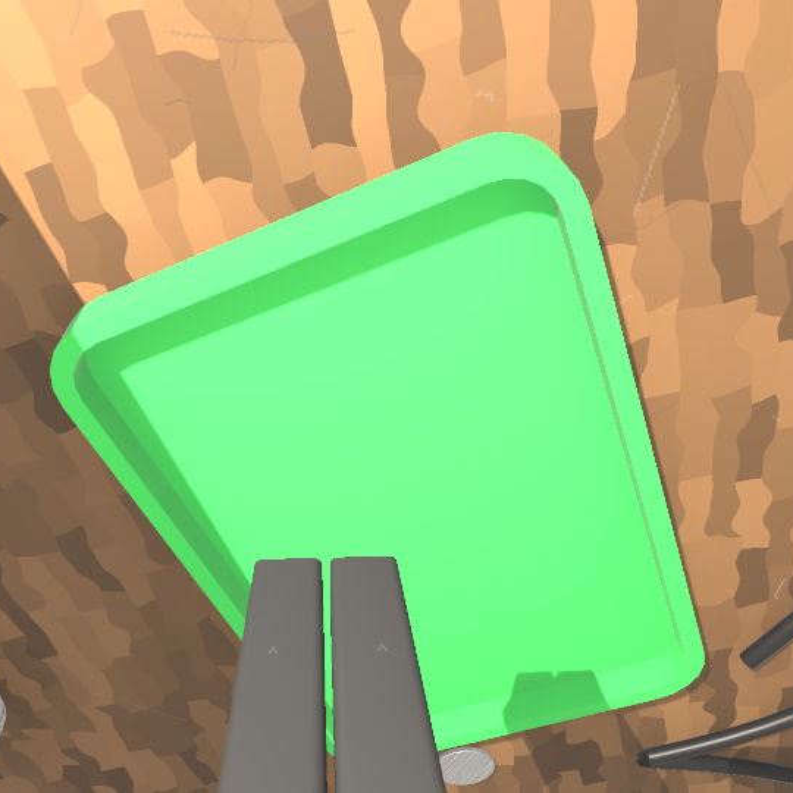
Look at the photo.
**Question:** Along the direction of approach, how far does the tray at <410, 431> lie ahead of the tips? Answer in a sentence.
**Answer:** Along the tool axis, the tray at <410, 431> sits beyond the tool tip by 9.2 centimetres.

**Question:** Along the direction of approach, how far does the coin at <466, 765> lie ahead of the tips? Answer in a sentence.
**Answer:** Along the tool axis, the coin at <466, 765> sits beyond the tool tip by 9.0 centimetres.

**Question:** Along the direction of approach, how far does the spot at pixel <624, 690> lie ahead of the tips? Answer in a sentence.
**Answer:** Along the tool axis, the spot at pixel <624, 690> sits beyond the tool tip by 8.0 centimetres.

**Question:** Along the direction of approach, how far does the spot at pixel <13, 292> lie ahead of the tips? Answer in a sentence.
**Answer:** Along the tool axis, the spot at pixel <13, 292> sits beyond the tool tip by 9.8 centimetres.

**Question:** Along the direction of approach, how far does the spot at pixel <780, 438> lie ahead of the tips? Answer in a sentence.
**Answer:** Along the tool axis, the spot at pixel <780, 438> sits beyond the tool tip by 9.3 centimetres.

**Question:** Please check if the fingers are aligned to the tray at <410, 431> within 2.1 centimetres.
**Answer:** nope

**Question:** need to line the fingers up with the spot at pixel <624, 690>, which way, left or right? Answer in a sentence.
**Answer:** To bring the tool in line with the spot at pixel <624, 690>, nudge it right.

